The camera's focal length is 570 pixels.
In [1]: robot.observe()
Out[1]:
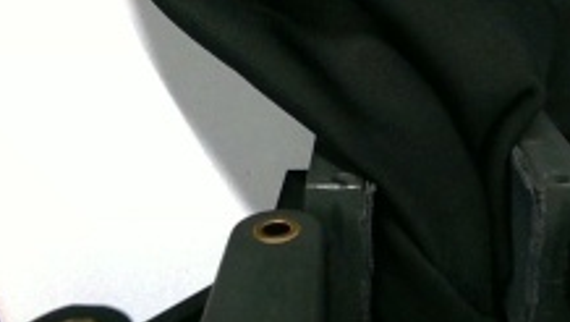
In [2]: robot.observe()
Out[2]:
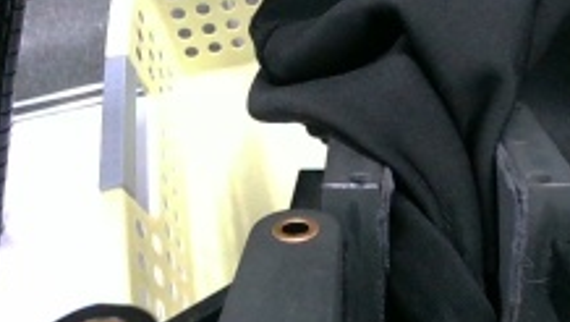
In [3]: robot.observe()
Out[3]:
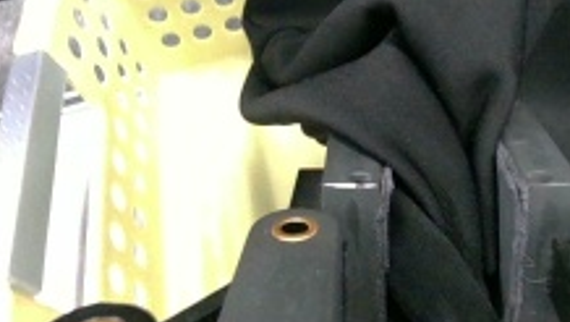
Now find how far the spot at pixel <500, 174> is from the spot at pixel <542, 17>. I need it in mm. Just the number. 38
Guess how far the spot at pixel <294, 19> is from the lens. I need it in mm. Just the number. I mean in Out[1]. 97
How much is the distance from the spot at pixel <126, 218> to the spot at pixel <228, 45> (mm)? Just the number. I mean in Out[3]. 99
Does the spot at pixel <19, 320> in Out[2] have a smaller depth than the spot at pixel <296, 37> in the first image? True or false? False
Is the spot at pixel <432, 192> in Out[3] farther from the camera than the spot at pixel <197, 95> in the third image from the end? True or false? False
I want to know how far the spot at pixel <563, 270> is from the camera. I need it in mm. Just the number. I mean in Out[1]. 71
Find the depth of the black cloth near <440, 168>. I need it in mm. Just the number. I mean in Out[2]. 89
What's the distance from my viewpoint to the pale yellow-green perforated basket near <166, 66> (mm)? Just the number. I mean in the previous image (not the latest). 358
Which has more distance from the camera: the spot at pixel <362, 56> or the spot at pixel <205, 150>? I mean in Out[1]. spot at pixel <205, 150>
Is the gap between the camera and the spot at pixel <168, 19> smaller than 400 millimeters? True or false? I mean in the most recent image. True
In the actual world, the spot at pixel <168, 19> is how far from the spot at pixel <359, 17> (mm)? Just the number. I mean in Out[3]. 181
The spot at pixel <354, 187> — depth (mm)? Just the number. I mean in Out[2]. 82
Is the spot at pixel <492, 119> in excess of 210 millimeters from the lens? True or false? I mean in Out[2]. False
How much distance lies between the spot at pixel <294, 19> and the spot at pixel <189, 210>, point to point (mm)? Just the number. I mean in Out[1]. 56
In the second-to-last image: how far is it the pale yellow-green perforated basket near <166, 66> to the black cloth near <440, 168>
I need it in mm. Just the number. 291
